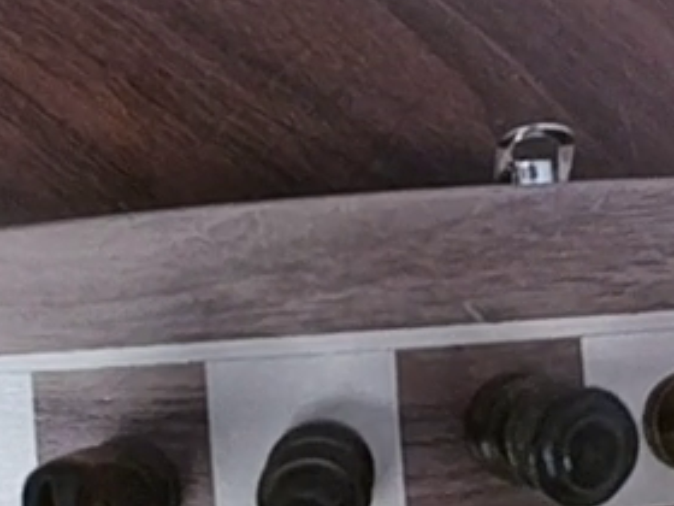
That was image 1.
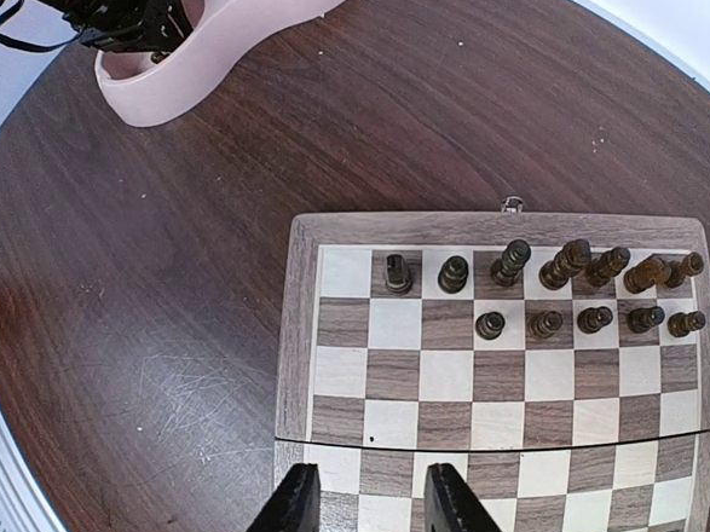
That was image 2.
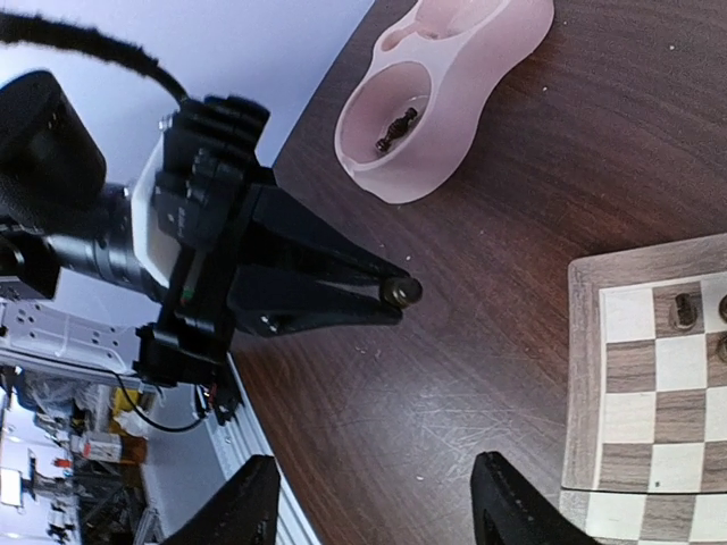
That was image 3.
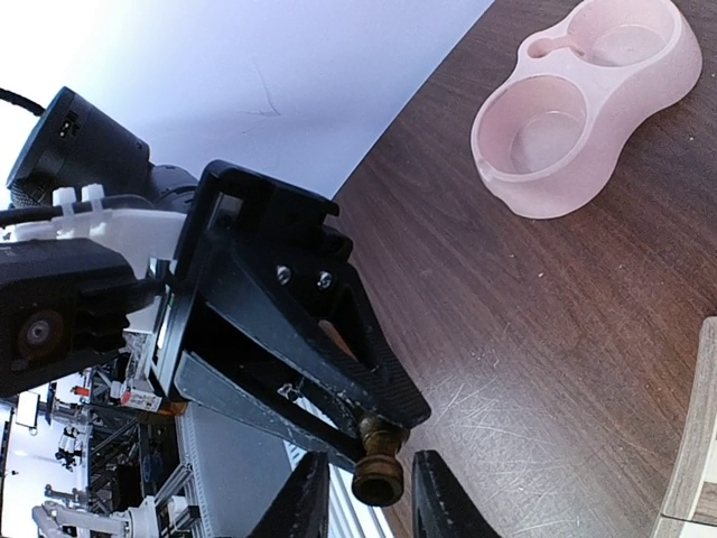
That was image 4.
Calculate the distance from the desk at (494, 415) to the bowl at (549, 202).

approx. 20.2 cm

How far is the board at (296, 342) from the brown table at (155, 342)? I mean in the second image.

approx. 12.8 cm

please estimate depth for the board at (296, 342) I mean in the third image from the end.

approx. 24.4 cm

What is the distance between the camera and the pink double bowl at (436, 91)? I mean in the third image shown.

approx. 31.2 cm

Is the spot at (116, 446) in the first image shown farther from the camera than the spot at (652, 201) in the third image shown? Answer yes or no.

no

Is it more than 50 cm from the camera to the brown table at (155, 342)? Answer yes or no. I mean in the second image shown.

no

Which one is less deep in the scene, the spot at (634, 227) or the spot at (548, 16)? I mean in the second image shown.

the spot at (634, 227)

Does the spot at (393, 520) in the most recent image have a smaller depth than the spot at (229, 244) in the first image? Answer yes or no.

no

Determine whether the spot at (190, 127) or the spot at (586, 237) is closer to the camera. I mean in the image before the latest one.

the spot at (190, 127)

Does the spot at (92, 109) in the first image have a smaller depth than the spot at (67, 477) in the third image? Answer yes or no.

yes

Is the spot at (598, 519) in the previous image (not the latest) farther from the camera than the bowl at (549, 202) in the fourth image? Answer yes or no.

no

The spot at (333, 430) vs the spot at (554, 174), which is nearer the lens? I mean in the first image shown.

the spot at (333, 430)

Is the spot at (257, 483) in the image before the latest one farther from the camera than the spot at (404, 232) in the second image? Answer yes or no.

no

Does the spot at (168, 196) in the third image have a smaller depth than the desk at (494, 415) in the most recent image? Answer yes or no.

yes

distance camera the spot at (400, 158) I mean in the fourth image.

approx. 53.7 cm

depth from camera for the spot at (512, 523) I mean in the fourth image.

approx. 26.3 cm

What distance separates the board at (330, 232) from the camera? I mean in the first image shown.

approx. 13.2 cm

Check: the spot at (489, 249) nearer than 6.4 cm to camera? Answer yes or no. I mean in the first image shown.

no

